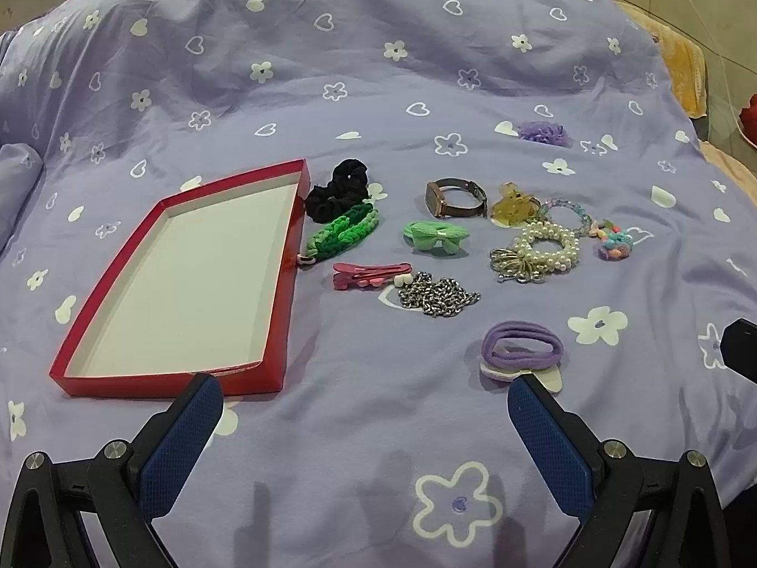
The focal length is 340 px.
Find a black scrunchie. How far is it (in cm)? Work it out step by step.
Position in the image: (346, 191)
Endpoints: (308, 216), (366, 170)
Span in pixels = √((366 − 308)² + (216 − 170)²) = 74 px
Physical span ≈ 7.9 cm
Depth = focal length × physical span ÷ span in pixels = 340 × 7.9 ÷ 74 = 36.3 cm
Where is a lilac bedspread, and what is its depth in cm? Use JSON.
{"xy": [379, 495], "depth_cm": 13.7}
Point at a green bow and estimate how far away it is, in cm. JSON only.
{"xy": [425, 233], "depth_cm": 26.7}
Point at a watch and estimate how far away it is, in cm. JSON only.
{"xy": [435, 198], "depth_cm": 31.4}
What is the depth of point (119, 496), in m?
0.047
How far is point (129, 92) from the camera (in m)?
0.462
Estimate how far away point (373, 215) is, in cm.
30.9
